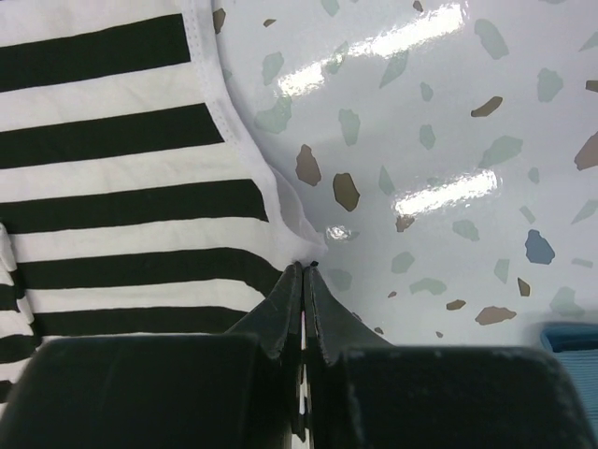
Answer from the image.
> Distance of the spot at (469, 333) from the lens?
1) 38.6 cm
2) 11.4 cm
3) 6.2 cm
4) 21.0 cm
4
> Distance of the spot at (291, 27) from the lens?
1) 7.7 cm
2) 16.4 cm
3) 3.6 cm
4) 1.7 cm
2
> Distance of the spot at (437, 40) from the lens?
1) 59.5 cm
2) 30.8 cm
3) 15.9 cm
3
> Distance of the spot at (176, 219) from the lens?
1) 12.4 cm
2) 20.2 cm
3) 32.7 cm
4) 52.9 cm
2
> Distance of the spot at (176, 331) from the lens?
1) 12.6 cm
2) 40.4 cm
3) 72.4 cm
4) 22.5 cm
4
